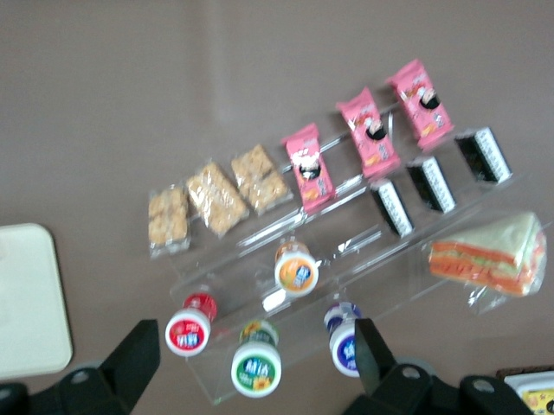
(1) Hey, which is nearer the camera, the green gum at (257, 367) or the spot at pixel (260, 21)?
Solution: The green gum at (257, 367)
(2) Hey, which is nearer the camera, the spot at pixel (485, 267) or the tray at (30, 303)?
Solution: The spot at pixel (485, 267)
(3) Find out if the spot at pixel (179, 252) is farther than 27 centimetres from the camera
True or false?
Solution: True
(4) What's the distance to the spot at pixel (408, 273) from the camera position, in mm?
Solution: About 588 millimetres
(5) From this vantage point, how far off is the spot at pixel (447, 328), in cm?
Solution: About 59.8 centimetres
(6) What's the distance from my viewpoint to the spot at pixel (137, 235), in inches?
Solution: About 22.8 inches
